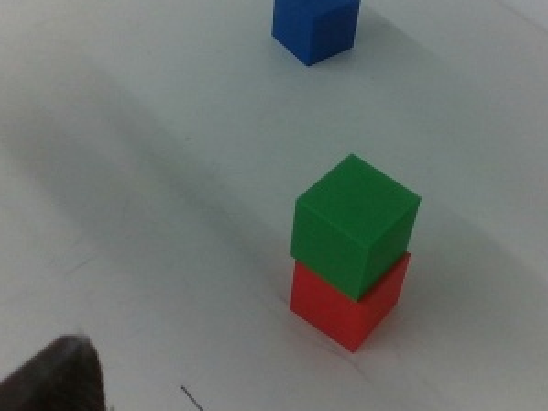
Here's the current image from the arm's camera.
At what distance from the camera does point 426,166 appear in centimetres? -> about 61.3 centimetres
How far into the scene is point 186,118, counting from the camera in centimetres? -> about 62.2 centimetres
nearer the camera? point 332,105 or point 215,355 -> point 215,355
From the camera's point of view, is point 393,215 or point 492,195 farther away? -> point 492,195
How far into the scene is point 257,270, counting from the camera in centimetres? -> about 53.3 centimetres
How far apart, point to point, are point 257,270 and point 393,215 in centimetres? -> about 12.2 centimetres
